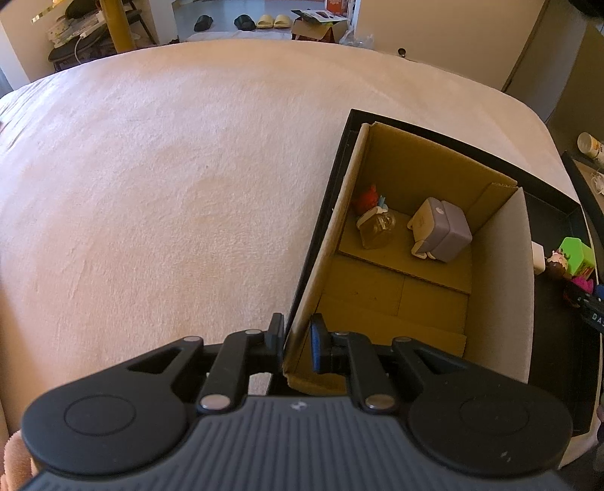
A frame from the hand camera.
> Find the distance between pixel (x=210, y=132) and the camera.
approximately 31.0 cm
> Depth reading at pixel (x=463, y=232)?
approximately 20.3 cm
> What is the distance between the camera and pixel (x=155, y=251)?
approximately 23.6 cm
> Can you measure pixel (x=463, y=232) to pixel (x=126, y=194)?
approximately 33.6 cm
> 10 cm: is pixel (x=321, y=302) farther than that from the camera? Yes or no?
yes
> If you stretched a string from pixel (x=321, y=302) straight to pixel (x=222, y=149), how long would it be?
approximately 20.3 cm
